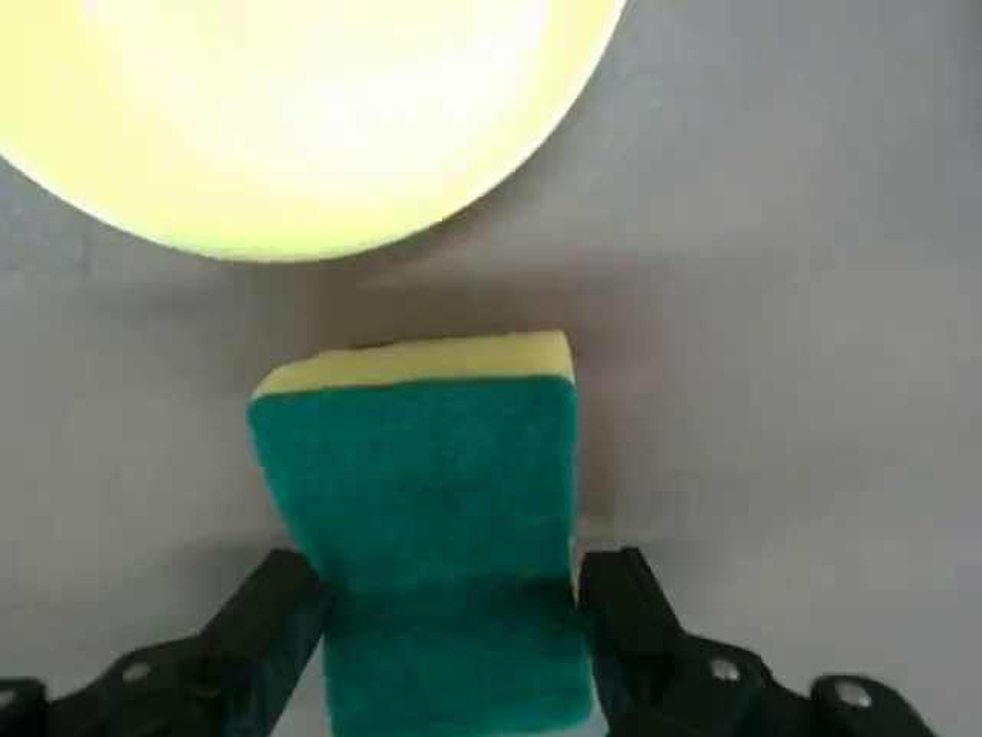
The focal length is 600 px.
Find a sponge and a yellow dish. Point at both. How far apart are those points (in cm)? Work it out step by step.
Sponge: at (418, 459), depth ≈ 11.7 cm
Yellow dish: at (226, 129), depth ≈ 12.7 cm
Difference across the image ≈ 8.2 cm
Depth difference = 12.7 - 11.7 = 1.0 cm
Straight-line distance = √(difference across the image² + depth difference²) = √(8.2² + 1.0²) = 8.3 cm
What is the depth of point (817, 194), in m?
0.141
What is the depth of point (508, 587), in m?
0.127
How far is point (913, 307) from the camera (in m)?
0.150
